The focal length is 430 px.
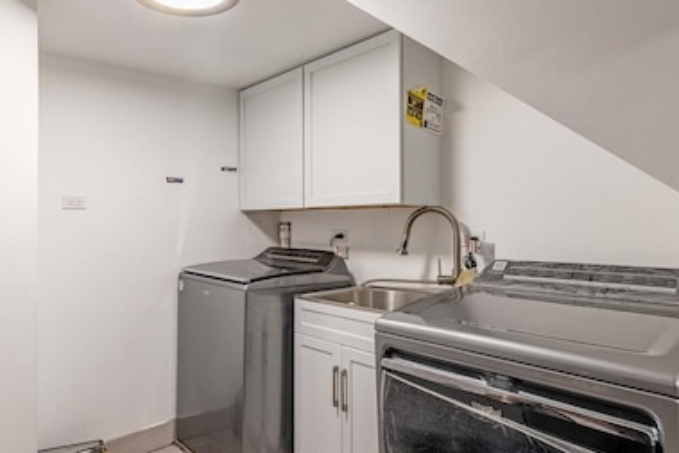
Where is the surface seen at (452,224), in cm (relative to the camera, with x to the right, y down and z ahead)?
(51, -1, 214)

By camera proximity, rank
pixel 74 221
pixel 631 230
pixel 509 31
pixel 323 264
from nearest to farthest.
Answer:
pixel 509 31 < pixel 631 230 < pixel 74 221 < pixel 323 264

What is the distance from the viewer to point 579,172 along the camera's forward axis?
185 centimetres

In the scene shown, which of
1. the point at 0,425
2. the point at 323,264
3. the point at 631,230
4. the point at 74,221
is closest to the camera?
the point at 0,425

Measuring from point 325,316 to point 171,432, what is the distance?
1.37 m

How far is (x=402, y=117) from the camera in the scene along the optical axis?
201 cm

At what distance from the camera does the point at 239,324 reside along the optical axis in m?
2.11

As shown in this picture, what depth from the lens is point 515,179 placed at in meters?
2.02

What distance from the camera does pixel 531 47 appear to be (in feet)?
3.27

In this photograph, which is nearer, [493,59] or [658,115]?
[658,115]

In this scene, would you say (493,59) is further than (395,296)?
No

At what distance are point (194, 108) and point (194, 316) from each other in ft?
4.30

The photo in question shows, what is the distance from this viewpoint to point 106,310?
2269 mm

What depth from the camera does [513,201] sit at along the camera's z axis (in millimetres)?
2025

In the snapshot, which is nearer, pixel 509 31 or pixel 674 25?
pixel 674 25

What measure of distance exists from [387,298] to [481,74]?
149 cm

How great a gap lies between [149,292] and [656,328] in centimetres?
231

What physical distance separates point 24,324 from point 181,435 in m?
1.43

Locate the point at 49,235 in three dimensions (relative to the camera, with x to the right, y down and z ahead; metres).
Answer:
(-1.53, 0.05, 2.06)

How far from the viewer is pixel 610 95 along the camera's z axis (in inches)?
36.1

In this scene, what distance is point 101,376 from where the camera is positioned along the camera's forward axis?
223cm

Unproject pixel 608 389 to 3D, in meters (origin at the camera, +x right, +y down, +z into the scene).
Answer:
(0.54, 0.34, 0.99)

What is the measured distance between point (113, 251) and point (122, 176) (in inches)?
17.2
